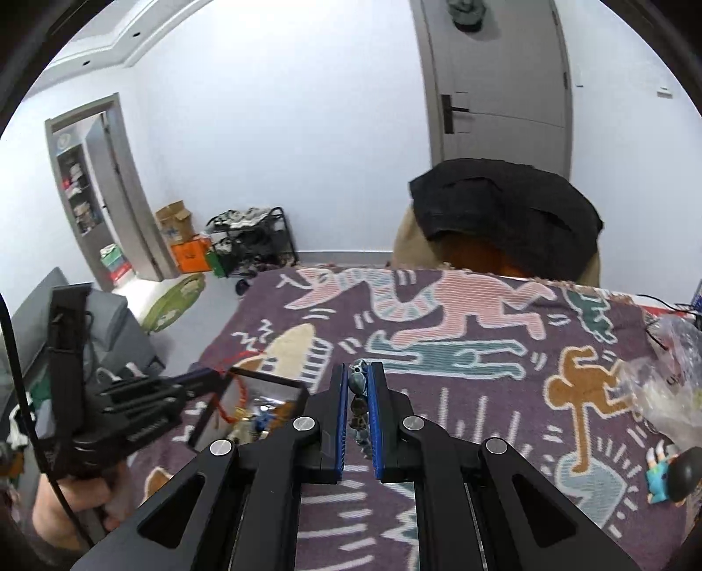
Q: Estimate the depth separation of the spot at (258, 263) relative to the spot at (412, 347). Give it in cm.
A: It's 153.5 cm farther away.
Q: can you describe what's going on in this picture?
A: a black gripper is holding something small and beaded-looking above a table with a purple patterned cloth, while a hand holds another black device on the left, in a white-walled room.
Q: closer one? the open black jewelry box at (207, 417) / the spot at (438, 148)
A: Pretty sure it's the open black jewelry box at (207, 417).
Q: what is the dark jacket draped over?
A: the back of a chair
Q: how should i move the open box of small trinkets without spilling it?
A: keep it level and upright
